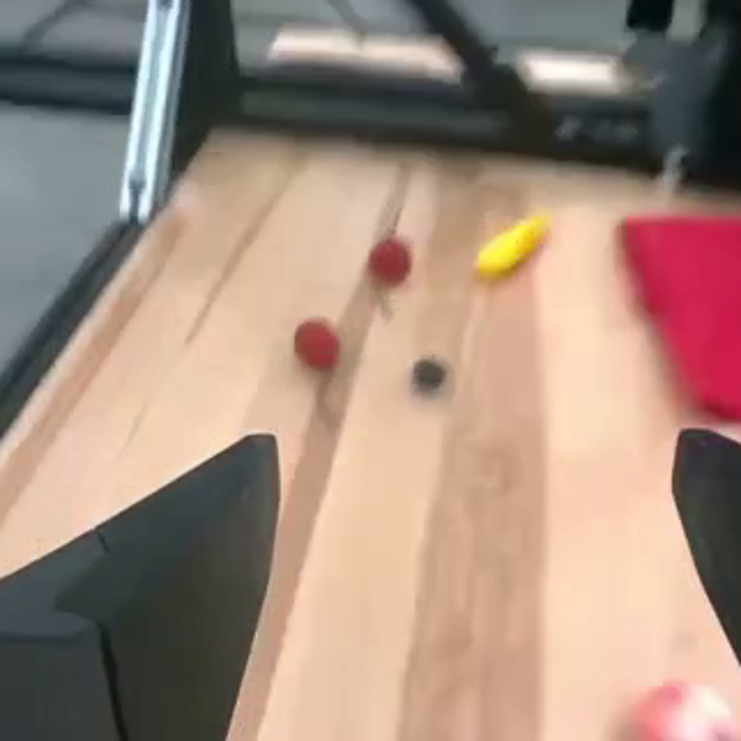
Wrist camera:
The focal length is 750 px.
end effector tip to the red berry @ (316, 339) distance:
24.9 centimetres.
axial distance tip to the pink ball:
7.9 centimetres.
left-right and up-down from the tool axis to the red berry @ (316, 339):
Left by 5.4 centimetres; down by 7.2 centimetres.
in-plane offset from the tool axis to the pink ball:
Right by 7.7 centimetres; down by 13.1 centimetres.
